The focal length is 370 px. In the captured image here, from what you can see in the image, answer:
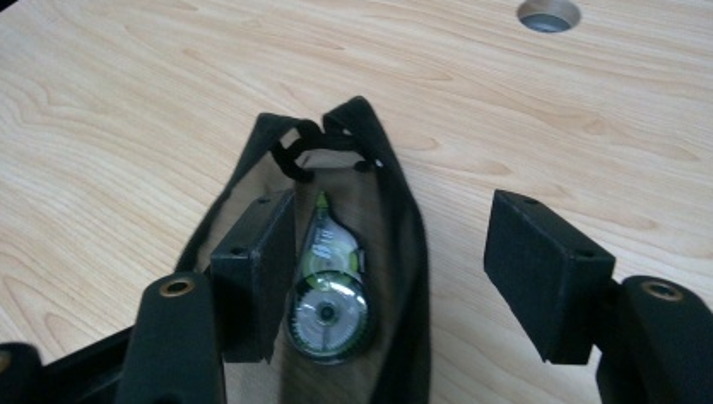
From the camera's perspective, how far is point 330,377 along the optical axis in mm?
192

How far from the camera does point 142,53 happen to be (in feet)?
1.16

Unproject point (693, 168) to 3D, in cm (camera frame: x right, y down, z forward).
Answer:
(20.5, -2.0, 22.5)

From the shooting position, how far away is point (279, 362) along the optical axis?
199mm

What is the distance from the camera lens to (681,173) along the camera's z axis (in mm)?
224

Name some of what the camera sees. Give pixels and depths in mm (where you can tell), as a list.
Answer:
- pouch (404, 209)
- dispenser (330, 297): 189 mm

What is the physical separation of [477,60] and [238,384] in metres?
0.28

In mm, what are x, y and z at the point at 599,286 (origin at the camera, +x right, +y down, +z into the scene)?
(47, 16, 71)

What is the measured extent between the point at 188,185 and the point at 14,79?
0.835 ft

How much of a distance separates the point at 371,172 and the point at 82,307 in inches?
7.93

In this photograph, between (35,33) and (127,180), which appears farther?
(35,33)

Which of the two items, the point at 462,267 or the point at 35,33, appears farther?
the point at 35,33

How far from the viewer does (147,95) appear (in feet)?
1.06

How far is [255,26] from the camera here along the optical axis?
35.2 cm

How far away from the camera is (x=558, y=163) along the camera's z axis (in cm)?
23.8

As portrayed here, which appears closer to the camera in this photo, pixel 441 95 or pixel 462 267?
pixel 462 267

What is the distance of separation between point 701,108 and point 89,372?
0.34 meters

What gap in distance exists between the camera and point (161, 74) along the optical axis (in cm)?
33.4
